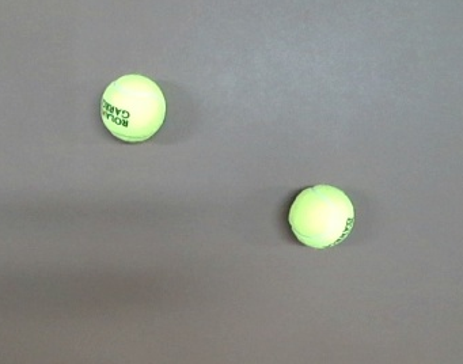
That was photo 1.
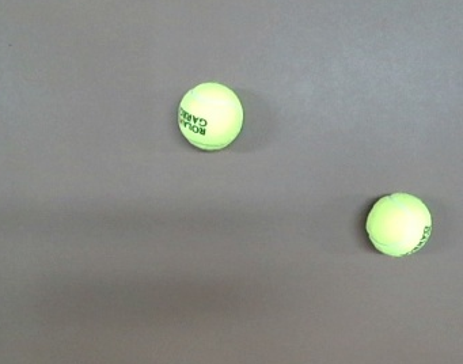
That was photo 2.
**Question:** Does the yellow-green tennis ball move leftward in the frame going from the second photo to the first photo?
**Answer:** Yes

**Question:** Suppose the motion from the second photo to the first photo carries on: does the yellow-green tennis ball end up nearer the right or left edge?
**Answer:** Left

